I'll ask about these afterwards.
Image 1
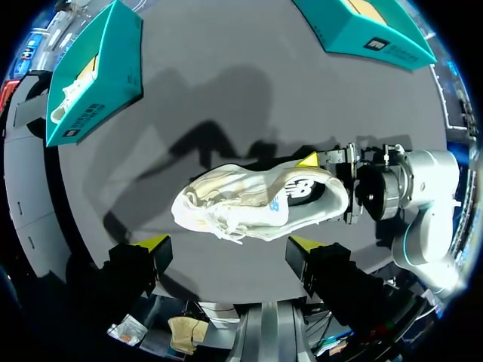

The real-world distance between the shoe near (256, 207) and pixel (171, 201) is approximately 8.5 in.
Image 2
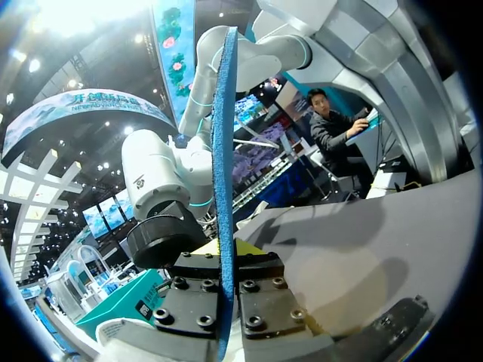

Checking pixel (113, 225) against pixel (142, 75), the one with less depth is pixel (142, 75).
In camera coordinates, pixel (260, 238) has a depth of 21.8 in.
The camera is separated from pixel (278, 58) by 11.9 in.
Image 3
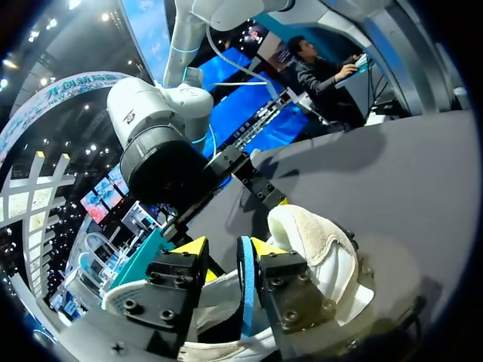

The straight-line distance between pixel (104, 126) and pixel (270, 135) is 196.7 in.
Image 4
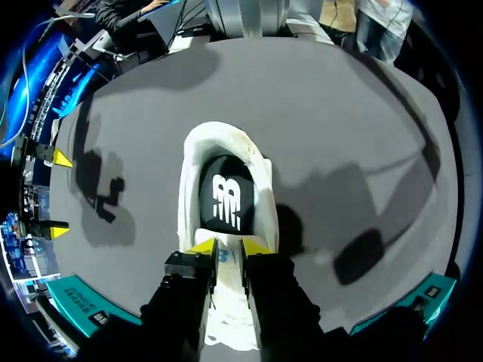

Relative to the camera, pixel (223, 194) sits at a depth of 5.2 in.
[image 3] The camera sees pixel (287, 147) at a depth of 22.8 in.
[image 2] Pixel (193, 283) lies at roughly 2.6 in from the camera.
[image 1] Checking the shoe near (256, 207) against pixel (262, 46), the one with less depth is the shoe near (256, 207).
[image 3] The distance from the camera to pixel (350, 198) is 7.2 in.
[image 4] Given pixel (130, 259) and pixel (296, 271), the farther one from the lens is pixel (130, 259).
